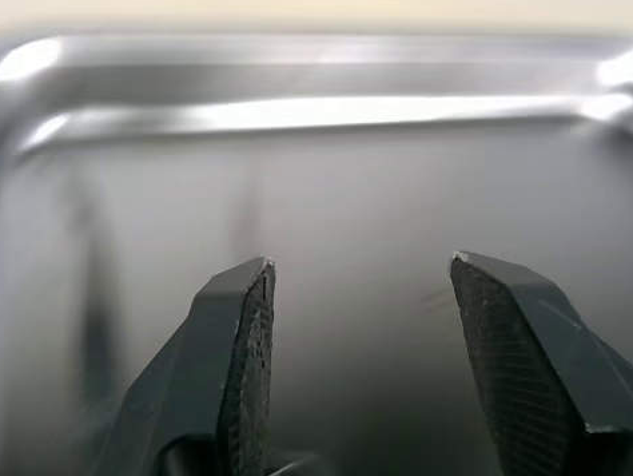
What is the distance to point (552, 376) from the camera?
6.4 cm

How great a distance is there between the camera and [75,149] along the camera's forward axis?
0.172 metres

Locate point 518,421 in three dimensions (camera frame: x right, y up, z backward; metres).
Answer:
(0.028, -0.025, -0.074)

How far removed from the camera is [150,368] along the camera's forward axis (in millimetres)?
66

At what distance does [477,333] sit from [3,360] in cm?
11.0

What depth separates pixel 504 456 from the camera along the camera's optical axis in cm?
8.0

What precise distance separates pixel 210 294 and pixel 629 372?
0.179 feet

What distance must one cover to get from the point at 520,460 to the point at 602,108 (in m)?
0.222

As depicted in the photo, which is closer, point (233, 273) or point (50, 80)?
point (233, 273)

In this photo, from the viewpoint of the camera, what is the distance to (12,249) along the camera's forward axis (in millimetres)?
142

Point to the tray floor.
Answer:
(354, 194)

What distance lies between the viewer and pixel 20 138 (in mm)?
158

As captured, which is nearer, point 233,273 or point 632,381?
point 632,381

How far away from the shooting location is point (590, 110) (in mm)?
246

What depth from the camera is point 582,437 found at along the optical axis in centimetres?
5.8

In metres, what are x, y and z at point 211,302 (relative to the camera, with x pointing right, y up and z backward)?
(-0.015, -0.009, -0.074)

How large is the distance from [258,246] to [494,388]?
98mm
